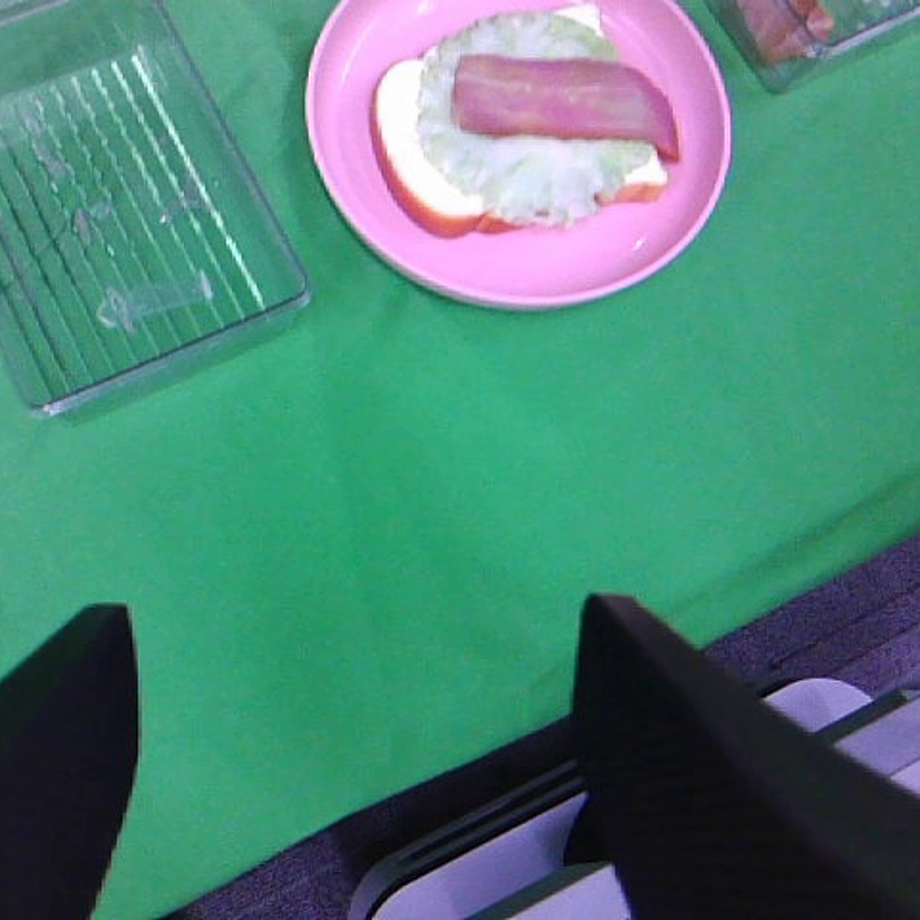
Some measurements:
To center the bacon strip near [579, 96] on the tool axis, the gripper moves 11.8 centimetres right and 5.4 centimetres up.
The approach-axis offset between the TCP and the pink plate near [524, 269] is 36.3 centimetres.
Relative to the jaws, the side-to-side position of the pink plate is 9.0 centimetres right.
